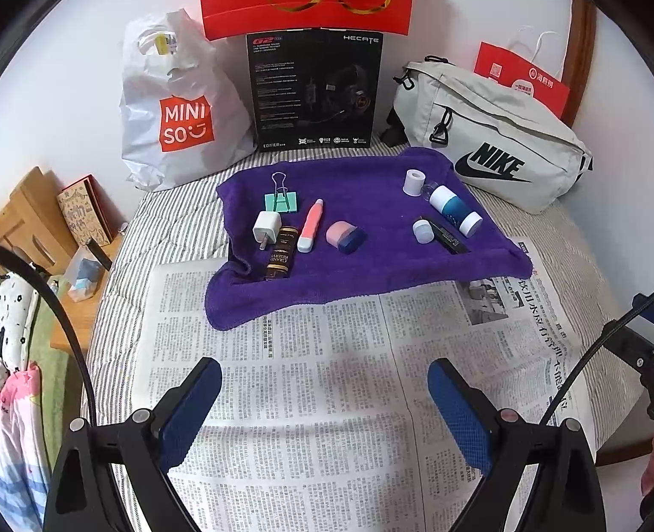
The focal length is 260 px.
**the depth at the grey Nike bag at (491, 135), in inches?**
12.9 in

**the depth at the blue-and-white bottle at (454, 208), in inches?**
12.4 in

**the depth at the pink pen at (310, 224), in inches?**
12.3 in

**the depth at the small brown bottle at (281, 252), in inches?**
11.3 in

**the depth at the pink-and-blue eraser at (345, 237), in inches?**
11.5 in

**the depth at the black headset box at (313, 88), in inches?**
14.2 in

